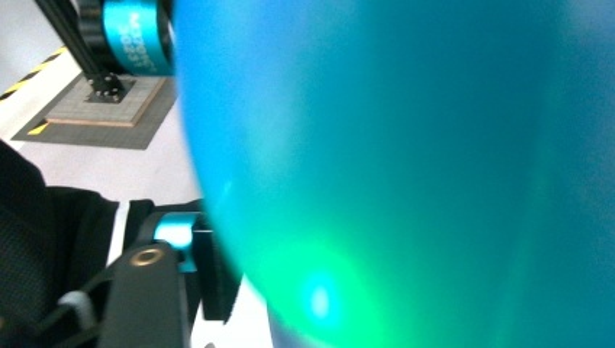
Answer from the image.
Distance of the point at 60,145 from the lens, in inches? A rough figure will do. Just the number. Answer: 52
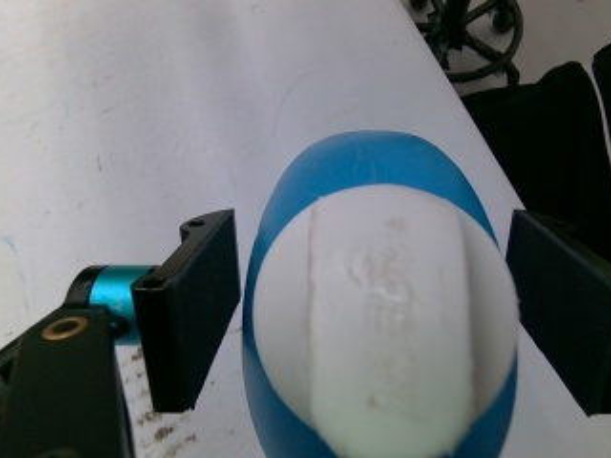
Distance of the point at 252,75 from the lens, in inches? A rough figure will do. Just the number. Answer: 12
